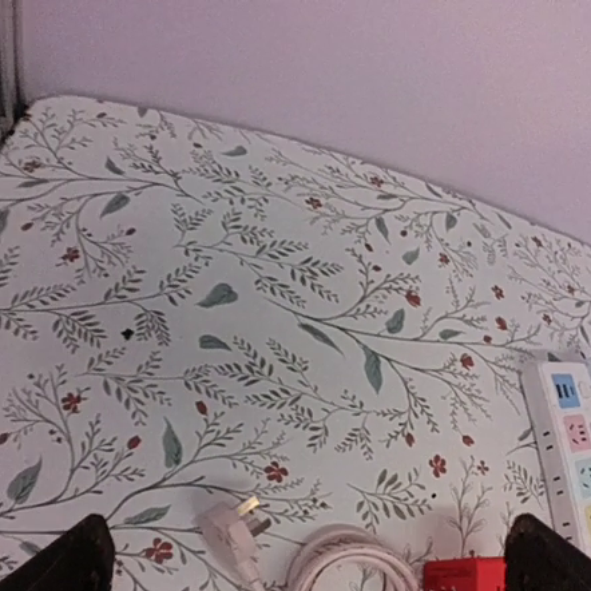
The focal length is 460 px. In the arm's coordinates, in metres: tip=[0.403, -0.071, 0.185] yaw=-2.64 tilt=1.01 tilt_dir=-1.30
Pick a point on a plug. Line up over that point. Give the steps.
Plug: at (227, 527)
Going straight down, the gripper lands at: (203, 553)
Offset right in the picture ≈ 0.007 m
Offset up in the picture ≈ 0.015 m
Picture right, in the arm's axes = (cos(yaw), sin(yaw)) = (cos(-2.64), sin(-2.64)) = (-0.877, -0.481)
Picture up, in the arm's axes = (-sin(yaw), cos(yaw)) = (0.481, -0.877)
Move = offset right × picture right + offset up × picture up = 0.007 × (-0.877, -0.481) + 0.015 × (0.481, -0.877) = (0.001, -0.017) m
New position = tip + move = (0.403, -0.071) + (0.001, -0.017) = (0.404, -0.088) m
Distance to move = √(0.001² + (-0.017)²) = 0.017 m
Lined up to begin with (within 0.02 m)? 0.017 < 0.02, so yes
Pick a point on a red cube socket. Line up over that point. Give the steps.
Red cube socket: at (463, 588)
Going straight down, the gripper lands at: (203, 553)
Offset right in the picture ≈ 0.152 m
Offset up in the picture ≈ -0.026 m
Picture right, in the arm's axes = (cos(yaw), sin(yaw)) = (cos(-2.64), sin(-2.64)) = (-0.877, -0.481)
Picture up, in the arm's axes = (-sin(yaw), cos(yaw)) = (0.481, -0.877)
Move = offset right × picture right + offset up × picture up = 0.152 × (-0.877, -0.481) + (-0.026) × (0.481, -0.877) = (-0.146, -0.050) m
New position = tip + move = (0.403, -0.071) + (-0.146, -0.050) = (0.257, -0.121) m
Distance to move = √((-0.146)² + (-0.050)²) = 0.154 m
Lined up to begin with (within 0.02 m)? 0.154 ≥ 0.02, so no
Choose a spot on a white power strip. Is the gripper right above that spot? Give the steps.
White power strip: at (582, 482)
Going straight down, the gripper lands at: (203, 553)
Offset right in the picture ≈ 0.309 m
Offset up in the picture ≈ 0.043 m
Picture right, in the arm's axes = (cos(yaw), sin(yaw)) = (cos(-2.64), sin(-2.64)) = (-0.877, -0.481)
Picture up, in the arm's axes = (-sin(yaw), cos(yaw)) = (0.481, -0.877)
Move = offset right × picture right + offset up × picture up = 0.309 × (-0.877, -0.481) + 0.043 × (0.481, -0.877) = (-0.250, -0.186) m
New position = tip + move = (0.403, -0.071) + (-0.250, -0.186) = (0.153, -0.257) m
Distance to move = √((-0.250)² + (-0.186)²) = 0.312 m
Lined up (within 0.02 m)? 0.312 ≥ 0.02, so no
